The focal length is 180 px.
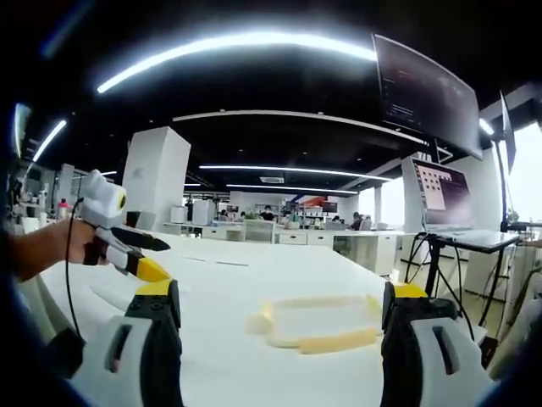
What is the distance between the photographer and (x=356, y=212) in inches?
188.44

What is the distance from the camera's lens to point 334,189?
5083mm

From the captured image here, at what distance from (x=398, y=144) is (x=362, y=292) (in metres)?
3.965

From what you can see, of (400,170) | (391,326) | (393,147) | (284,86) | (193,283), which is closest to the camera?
(391,326)

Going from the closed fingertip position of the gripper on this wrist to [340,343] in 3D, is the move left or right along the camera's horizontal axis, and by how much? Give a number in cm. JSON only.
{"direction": "right", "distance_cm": 6.9}

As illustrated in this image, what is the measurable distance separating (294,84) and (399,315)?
2.669 metres

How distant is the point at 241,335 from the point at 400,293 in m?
0.228

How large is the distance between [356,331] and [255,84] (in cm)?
272.0

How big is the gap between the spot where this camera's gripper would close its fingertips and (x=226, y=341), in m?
0.167

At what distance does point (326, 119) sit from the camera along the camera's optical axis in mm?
2609

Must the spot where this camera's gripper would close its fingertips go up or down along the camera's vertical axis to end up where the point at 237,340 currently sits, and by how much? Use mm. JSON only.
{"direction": "down", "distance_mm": 131}

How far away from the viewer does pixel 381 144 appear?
3297mm

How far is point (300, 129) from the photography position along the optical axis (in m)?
3.153

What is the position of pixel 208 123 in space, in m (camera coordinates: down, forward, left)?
(-1.586, 2.950, 1.357)

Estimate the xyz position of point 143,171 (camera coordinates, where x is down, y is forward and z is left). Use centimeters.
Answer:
(-64.9, 255.5, 252.4)

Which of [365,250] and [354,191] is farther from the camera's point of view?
[354,191]

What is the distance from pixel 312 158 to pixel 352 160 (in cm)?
106.0

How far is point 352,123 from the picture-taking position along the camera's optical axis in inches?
102.92

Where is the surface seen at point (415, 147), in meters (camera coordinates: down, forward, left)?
(-1.353, 3.040, -3.060)

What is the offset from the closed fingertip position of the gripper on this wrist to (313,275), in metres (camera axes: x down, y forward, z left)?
(0.162, 0.400, -0.094)

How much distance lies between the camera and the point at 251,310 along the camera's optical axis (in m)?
0.290

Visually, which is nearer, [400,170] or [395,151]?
[395,151]

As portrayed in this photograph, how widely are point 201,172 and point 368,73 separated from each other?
196.11 inches

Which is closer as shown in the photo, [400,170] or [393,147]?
[393,147]

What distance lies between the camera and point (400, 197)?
4.317 meters

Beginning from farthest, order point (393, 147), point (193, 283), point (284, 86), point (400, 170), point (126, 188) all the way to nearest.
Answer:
point (400, 170) > point (393, 147) > point (126, 188) > point (284, 86) > point (193, 283)

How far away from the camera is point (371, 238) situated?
2.677 m
